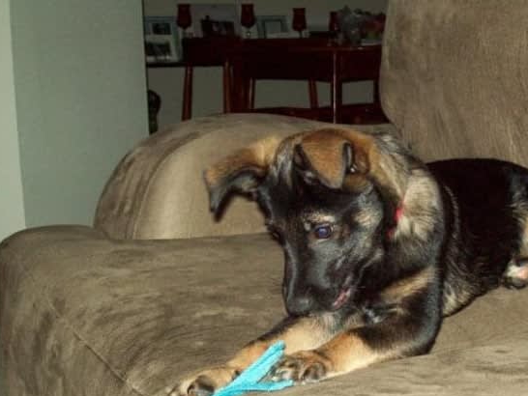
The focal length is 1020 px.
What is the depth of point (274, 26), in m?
7.918
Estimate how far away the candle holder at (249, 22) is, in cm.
744.5
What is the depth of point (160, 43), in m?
7.328
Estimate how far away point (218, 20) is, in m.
7.680
